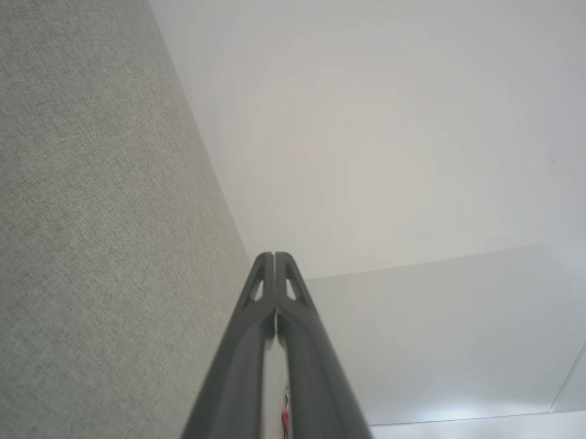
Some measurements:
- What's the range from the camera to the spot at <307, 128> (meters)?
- It's about 0.576 m away.
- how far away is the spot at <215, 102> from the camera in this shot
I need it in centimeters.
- It's 55.2 cm away.
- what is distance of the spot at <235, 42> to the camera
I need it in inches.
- The depth is 19.5 in.
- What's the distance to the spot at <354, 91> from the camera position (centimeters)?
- That's 52.8 cm.
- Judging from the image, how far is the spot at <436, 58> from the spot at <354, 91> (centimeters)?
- My estimate is 13.6 cm.
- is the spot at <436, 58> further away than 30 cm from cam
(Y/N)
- Y
